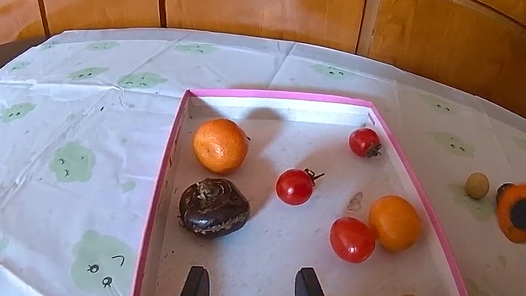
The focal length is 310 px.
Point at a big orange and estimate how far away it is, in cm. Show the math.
Position in the image: (220, 144)
Edges: (196, 129), (243, 161)
Size in pixels = √((243 - 196)² + (161 - 129)²) = 57 px
Actual size ≈ 4.2 cm
Depth = focal length · actual size / size in pixels = 310 · 4.2 / 57 = 22.8 cm
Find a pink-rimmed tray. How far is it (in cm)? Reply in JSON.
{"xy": [423, 205], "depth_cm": 20.1}
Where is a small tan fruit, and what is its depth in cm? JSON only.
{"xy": [476, 185], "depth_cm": 24.4}
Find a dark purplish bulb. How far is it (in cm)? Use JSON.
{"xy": [214, 208], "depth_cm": 18.7}
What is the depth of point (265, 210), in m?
0.220
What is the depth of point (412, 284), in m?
0.183
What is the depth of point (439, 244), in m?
0.180
